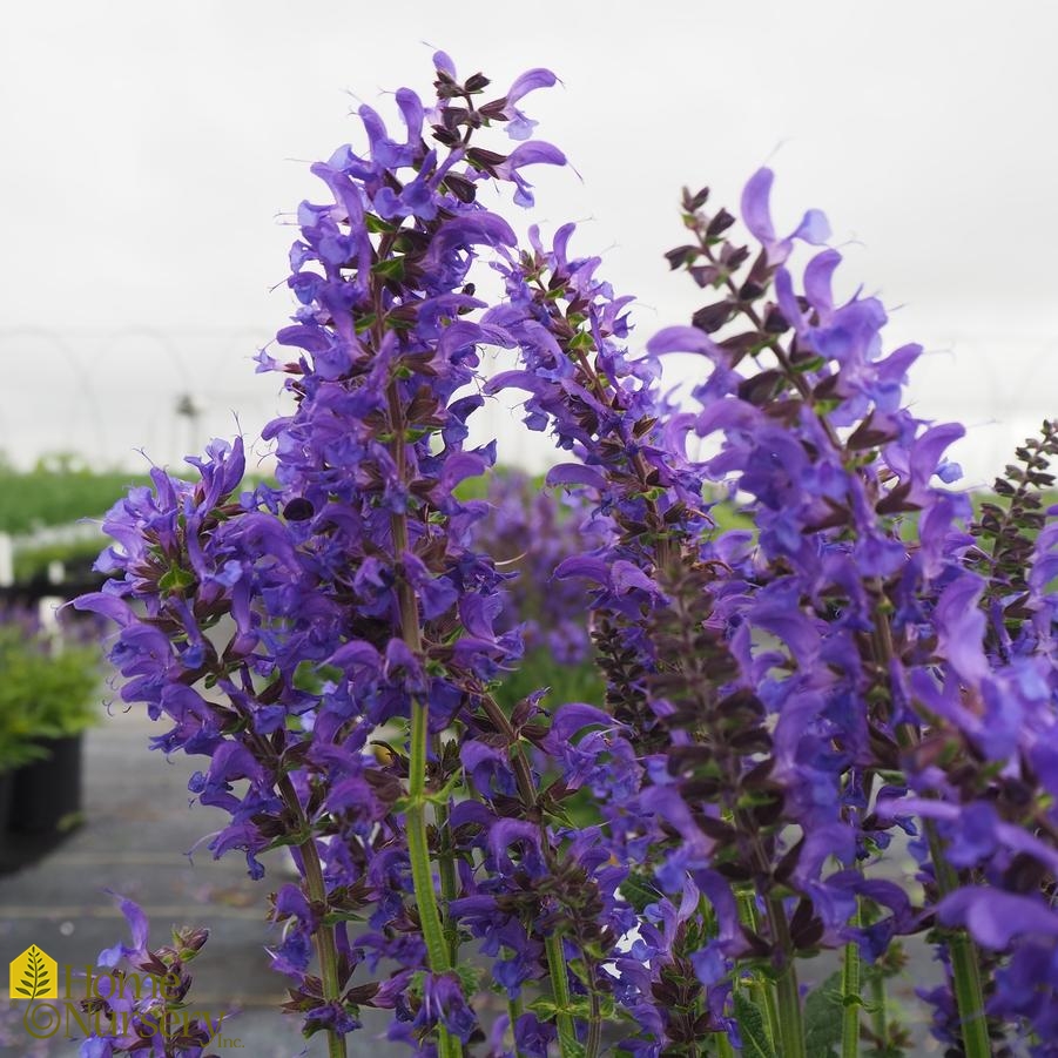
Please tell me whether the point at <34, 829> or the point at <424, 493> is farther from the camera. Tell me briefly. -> That would be the point at <34, 829>.
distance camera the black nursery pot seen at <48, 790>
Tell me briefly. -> Around 3.33m.
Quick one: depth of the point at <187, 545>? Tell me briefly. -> I'd estimate 1.22m.
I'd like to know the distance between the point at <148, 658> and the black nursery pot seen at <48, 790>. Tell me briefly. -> The distance is about 2.23m.
